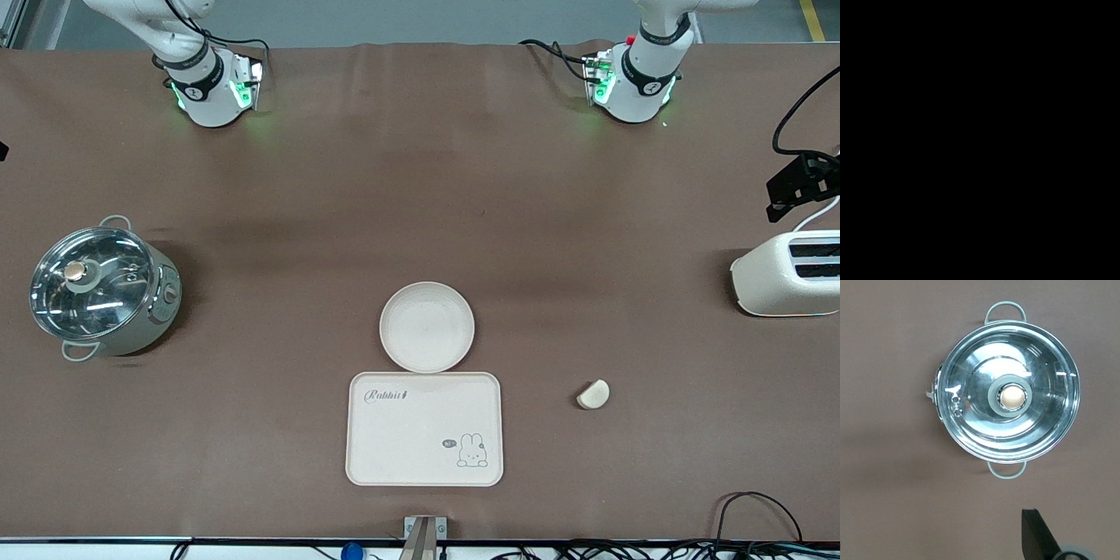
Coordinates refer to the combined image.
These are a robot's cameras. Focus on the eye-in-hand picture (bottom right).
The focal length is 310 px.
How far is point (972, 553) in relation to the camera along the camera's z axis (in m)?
0.71

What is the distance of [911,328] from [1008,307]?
20.5 centimetres

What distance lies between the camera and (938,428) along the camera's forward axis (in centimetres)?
66.3

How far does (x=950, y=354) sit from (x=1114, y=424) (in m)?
0.39

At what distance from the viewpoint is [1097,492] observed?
27.55 inches

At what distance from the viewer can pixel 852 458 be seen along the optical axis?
0.66 m

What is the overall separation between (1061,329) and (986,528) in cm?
45.5

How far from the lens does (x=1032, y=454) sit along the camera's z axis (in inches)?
21.49

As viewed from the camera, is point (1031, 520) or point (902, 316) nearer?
point (1031, 520)

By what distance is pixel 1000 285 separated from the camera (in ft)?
2.05

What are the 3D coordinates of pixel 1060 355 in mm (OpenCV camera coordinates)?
(134, -110, 531)

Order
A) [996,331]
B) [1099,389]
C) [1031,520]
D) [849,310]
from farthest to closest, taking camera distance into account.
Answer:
1. [1099,389]
2. [849,310]
3. [996,331]
4. [1031,520]

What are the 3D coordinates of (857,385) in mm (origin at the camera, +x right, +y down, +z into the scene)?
(-263, -74, 641)

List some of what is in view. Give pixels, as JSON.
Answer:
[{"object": "glass lid", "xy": [1011, 398]}]

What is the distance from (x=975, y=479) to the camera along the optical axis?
0.68 meters

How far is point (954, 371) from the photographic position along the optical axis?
1.787ft

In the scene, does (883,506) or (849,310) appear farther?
(883,506)

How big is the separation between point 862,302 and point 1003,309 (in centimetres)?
29.4
